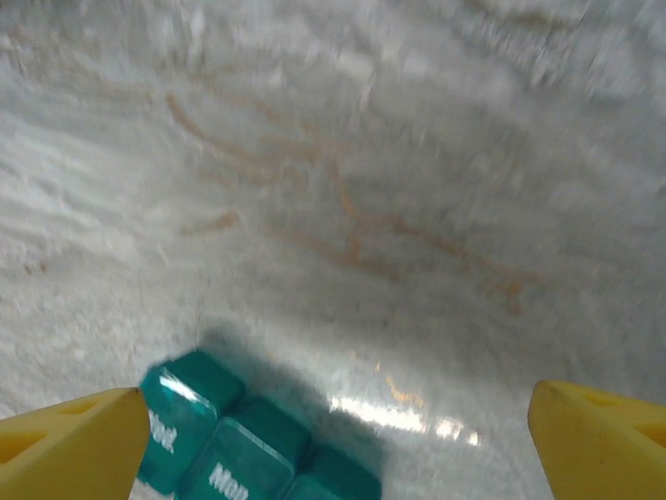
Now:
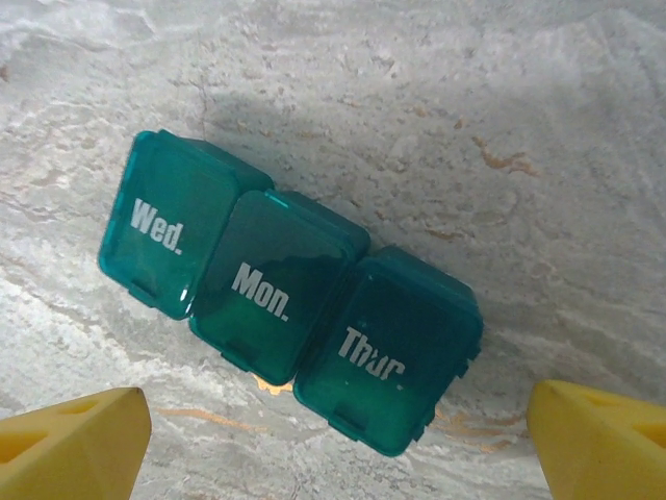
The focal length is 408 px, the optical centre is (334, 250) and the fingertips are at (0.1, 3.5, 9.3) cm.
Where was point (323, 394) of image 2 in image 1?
out of view
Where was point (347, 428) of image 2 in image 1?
out of view
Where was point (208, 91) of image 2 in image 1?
[203, 312]
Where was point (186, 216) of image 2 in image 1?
[180, 424]
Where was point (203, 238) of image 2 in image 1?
[191, 441]
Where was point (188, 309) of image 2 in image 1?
[174, 489]
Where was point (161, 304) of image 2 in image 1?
[152, 482]
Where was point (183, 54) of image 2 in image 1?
[187, 282]
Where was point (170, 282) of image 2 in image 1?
[162, 468]
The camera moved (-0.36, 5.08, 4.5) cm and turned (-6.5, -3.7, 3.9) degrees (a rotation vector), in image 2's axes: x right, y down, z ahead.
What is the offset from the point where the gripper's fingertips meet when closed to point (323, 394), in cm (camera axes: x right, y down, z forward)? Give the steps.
In image 1: out of view, so can't triangulate
Depth by eye ≈ 9.1 cm
Right of the camera = (x - centre x) * depth / focal length = (323 - 334) * 9.1 / 408 = -0.2 cm
Down from the camera = (y - centre y) * depth / focal length = (394 - 250) * 9.1 / 408 = 3.2 cm
Offset = (right, down, depth) - fingertips = (-0.2, 3.2, 9.1) - (0.1, 3.5, 9.3) = (-0.3, -0.3, -0.2) cm
Between the fingers? yes
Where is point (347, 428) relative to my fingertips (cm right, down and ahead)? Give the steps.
In image 1: out of view, so can't triangulate
Depth by eye ≈ 9.1 cm
Right of the camera = (x - centre x) * depth / focal length = (347 - 334) * 9.1 / 408 = 0.3 cm
Down from the camera = (y - centre y) * depth / focal length = (428 - 250) * 9.1 / 408 = 4.0 cm
Offset = (right, down, depth) - fingertips = (0.3, 4.0, 9.1) - (0.1, 3.5, 9.3) = (0.2, 0.5, -0.2) cm
Between the fingers? yes
